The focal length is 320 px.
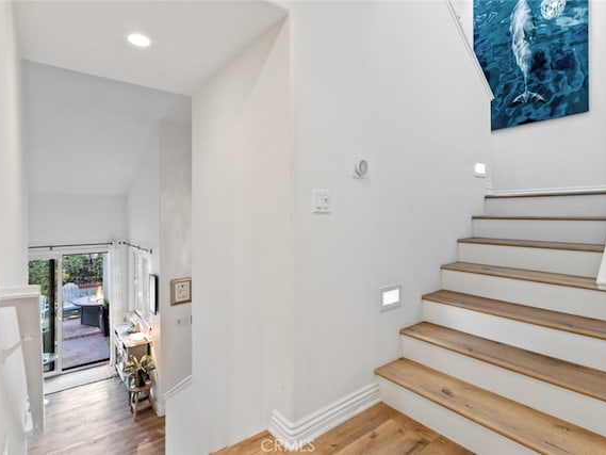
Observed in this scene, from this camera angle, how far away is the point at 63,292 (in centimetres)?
621

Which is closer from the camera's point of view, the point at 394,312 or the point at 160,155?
the point at 394,312

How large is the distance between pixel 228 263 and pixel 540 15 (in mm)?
3910

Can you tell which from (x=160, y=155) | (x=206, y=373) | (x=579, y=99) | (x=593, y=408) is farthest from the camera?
(x=160, y=155)

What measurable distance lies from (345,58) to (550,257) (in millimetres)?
1810

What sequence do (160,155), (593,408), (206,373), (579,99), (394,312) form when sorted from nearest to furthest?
(593,408)
(394,312)
(206,373)
(579,99)
(160,155)

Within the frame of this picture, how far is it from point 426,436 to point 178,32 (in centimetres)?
237

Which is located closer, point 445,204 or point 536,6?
point 445,204

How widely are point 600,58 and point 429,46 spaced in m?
1.96

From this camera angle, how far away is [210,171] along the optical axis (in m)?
2.30

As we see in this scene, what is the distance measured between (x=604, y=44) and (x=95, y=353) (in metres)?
8.86

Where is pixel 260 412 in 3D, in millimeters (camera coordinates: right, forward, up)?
(-237, 1776, -1024)

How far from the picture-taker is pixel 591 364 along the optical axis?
1.56m

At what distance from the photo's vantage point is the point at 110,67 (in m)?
1.96

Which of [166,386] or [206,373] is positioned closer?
[206,373]

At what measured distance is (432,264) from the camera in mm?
2343

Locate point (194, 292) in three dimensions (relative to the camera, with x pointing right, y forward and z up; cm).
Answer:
(-87, 255, -52)

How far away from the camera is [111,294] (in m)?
6.23

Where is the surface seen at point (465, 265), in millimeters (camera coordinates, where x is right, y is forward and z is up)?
(1215, 2447, -286)

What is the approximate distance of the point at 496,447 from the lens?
1.42 meters

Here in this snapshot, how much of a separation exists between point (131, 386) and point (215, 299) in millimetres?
3807

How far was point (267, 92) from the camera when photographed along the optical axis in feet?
5.59

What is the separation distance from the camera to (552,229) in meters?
2.44
